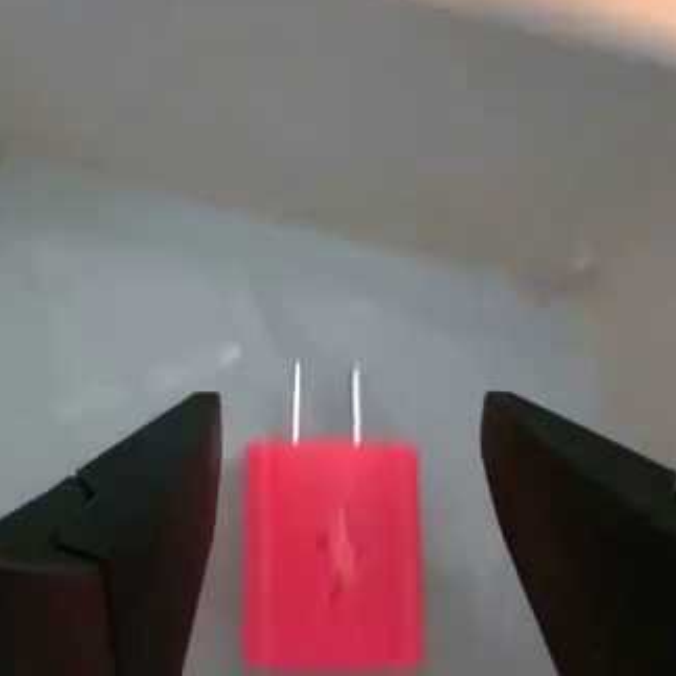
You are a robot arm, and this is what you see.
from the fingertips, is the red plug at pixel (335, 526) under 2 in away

Yes

